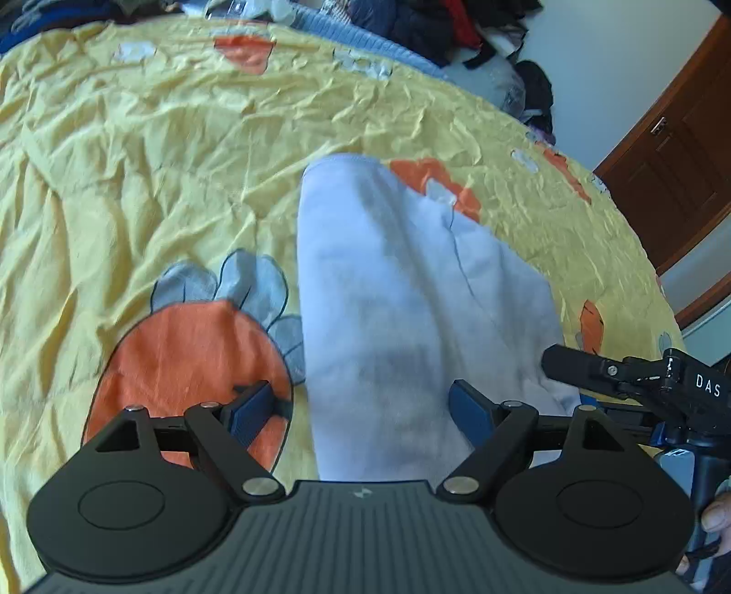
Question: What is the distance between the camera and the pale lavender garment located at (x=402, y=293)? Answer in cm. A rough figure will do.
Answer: About 16cm

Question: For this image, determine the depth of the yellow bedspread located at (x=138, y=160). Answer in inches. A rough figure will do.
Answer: About 7in

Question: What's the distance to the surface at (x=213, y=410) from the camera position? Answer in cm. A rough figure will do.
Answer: About 9cm

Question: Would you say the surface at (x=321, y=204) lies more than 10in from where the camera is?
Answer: No

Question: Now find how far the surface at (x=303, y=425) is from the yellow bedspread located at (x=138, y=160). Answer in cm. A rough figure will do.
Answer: About 20cm

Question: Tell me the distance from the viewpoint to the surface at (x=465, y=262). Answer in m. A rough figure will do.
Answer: About 0.21m

